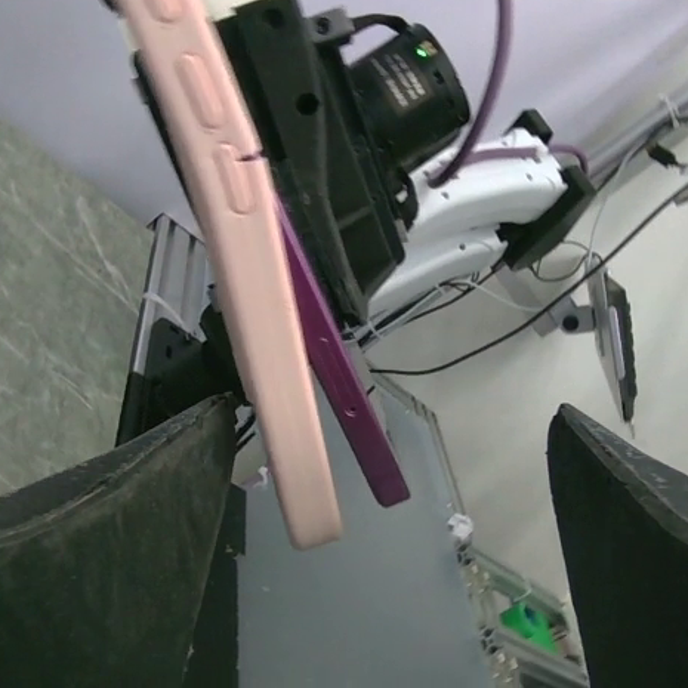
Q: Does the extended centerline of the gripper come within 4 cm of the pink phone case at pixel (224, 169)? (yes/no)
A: no
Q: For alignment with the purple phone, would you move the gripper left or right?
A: Left, judging by the image.
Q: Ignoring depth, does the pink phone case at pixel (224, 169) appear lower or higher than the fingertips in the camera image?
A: In the camera image, the pink phone case at pixel (224, 169) appears higher than the fingertips.
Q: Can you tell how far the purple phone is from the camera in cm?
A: It's roughly 14 cm from the lens.
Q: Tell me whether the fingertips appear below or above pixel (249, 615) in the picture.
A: The fingertips appear above pixel (249, 615) in the picture.
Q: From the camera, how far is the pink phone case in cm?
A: 11 cm.
